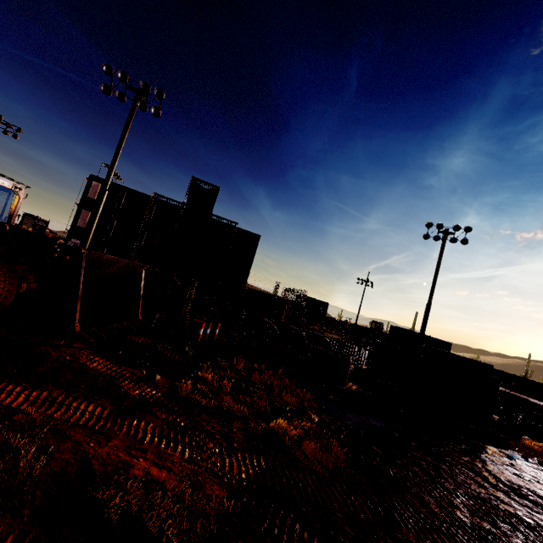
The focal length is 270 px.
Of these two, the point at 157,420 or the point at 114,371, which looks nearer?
the point at 157,420

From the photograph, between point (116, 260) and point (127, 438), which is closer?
point (127, 438)

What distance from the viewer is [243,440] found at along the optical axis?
18.5 ft

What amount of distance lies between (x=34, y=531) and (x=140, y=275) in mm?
8839

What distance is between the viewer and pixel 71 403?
200 inches

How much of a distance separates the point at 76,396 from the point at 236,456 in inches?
132

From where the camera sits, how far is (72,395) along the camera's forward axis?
5340mm

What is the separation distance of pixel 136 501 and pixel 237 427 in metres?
2.95

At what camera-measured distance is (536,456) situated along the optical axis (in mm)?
10375

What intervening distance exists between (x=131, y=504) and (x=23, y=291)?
996 cm

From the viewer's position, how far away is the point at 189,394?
22.3 feet

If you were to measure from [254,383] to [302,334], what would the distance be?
6.47 m

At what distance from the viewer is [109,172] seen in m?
13.4

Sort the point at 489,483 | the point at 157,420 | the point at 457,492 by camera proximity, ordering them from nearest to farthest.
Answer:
1. the point at 157,420
2. the point at 457,492
3. the point at 489,483

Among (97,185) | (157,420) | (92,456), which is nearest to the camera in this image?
(92,456)

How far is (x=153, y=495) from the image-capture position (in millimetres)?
3539

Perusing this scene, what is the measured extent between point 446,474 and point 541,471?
17.6 ft

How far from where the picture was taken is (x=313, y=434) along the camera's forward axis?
6781mm

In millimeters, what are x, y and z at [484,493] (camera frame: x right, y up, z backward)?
(4993, -5213, -6379)

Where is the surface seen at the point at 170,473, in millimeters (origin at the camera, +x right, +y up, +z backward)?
(-1496, -2998, -4039)

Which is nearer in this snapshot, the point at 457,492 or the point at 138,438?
the point at 138,438

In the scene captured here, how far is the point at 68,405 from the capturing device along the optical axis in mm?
5023

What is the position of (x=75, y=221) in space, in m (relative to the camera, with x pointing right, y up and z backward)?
(-25.21, 6.40, -35.00)
